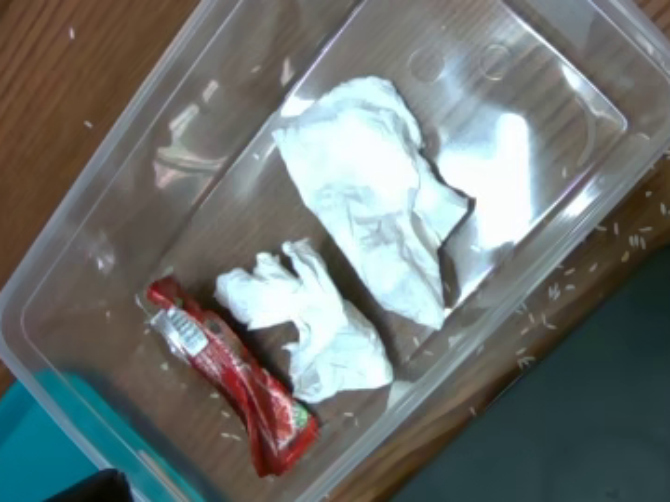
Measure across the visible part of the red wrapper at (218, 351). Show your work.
Actual size ≈ 13.6 cm
Endpoints: (166, 278), (296, 459)
Size in pixels = √((296 − 166)² + (459 − 278)²) = 223 px
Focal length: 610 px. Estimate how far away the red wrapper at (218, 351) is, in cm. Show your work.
Depth = focal length × actual size / size in pixels = 610 × 13.6 / 223 = 37.2 cm
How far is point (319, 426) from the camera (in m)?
0.38
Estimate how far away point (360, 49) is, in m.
0.34
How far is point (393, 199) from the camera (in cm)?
32.7
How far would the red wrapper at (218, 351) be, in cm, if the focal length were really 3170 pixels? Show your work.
Depth = focal length × actual size / size in pixels = 3170 × 13.6 / 223 = 193.3 cm
